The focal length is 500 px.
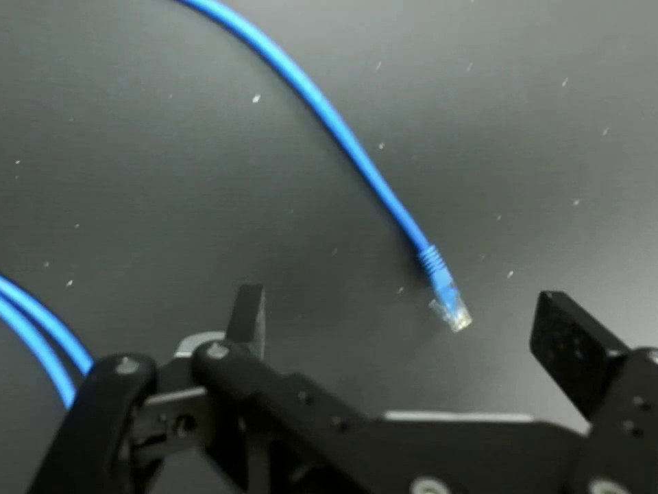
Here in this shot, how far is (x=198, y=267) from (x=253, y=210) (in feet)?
0.127

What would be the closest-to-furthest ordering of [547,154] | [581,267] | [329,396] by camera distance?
1. [329,396]
2. [547,154]
3. [581,267]

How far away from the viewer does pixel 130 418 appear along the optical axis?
0.092 m

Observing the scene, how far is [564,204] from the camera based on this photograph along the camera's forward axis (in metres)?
0.253

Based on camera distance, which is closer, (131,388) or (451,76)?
(131,388)

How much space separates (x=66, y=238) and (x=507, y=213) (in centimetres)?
21.0

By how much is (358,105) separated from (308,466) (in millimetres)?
174

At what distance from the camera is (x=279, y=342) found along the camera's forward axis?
10.12 inches

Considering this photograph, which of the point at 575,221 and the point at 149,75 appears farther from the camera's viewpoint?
the point at 575,221

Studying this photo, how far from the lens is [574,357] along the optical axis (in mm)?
140

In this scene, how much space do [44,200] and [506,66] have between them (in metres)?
0.215

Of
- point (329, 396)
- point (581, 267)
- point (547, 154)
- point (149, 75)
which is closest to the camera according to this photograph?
point (329, 396)

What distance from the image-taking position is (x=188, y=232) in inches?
9.19

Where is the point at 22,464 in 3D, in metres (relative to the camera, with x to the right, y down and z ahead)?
(-0.163, 0.116, 0.260)

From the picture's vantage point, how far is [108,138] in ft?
0.709

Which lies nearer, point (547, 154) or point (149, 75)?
point (149, 75)

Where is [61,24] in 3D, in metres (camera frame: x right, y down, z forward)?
(-0.109, -0.091, 0.201)

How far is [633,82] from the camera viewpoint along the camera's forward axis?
23.7 cm

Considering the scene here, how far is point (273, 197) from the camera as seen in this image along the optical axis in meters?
0.233

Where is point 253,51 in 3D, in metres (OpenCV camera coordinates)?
(-0.032, -0.083, 0.213)

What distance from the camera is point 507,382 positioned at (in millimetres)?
283

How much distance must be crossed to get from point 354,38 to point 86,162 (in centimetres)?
12.9

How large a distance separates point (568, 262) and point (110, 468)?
245 millimetres
